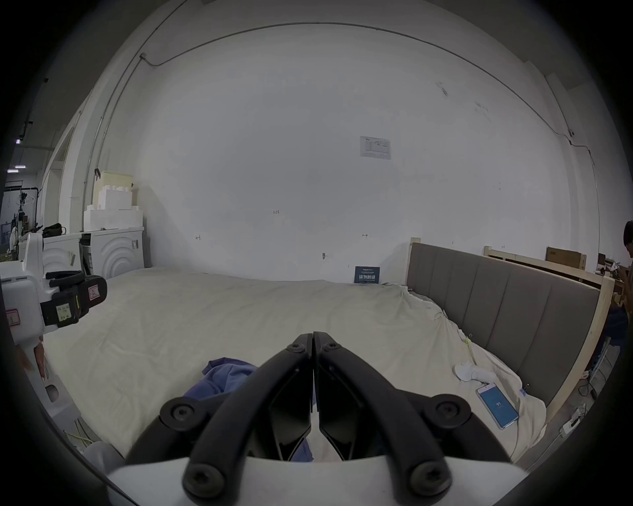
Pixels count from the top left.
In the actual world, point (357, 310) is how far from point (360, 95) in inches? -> approximately 59.3 inches
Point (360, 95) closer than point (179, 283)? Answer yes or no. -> no
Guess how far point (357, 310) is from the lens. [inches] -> approximately 31.2 inches
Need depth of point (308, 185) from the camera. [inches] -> approximately 47.5 inches
